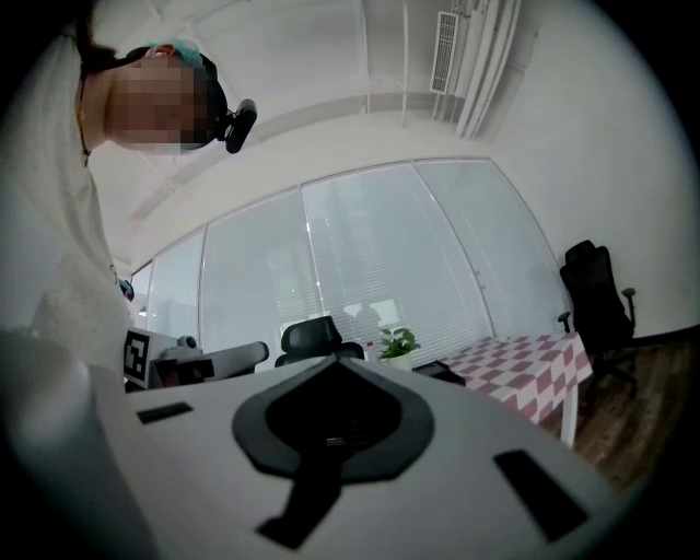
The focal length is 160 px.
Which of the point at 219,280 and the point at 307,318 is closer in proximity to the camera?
the point at 307,318

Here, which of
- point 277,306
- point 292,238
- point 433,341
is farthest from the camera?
point 292,238

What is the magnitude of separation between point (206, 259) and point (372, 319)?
5.082ft

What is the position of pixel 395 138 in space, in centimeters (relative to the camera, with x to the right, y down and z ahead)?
(57.1, -152.0, 142.3)

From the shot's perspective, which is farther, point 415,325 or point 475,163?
point 475,163

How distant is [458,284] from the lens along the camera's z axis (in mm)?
982

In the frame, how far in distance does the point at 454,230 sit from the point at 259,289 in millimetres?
1518

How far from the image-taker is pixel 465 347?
0.860m

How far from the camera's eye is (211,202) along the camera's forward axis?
1.497m

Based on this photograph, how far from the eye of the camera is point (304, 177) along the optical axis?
1.387 metres

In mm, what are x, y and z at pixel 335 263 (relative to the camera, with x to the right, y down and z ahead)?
(-51, -109, 1141)

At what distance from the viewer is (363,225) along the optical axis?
119.1 cm

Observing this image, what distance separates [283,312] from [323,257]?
0.468 m

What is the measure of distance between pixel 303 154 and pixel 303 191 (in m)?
0.564

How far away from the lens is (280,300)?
1102 mm

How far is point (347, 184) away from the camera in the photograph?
4.341ft

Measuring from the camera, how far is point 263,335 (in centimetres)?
104.3

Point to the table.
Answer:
(525, 366)
